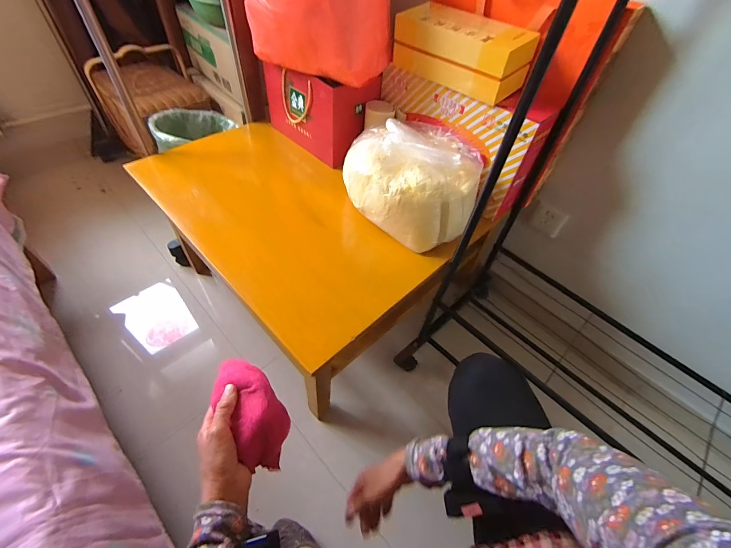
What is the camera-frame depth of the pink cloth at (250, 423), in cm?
45.0
